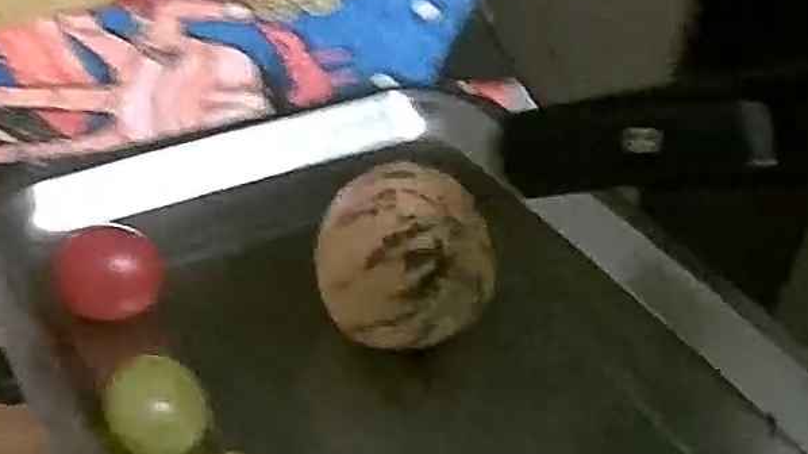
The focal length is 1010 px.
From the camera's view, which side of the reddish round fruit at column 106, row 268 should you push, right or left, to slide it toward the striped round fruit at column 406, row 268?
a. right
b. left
b.
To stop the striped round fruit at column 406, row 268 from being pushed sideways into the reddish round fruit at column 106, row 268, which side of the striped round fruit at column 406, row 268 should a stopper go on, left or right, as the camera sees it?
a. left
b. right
a.
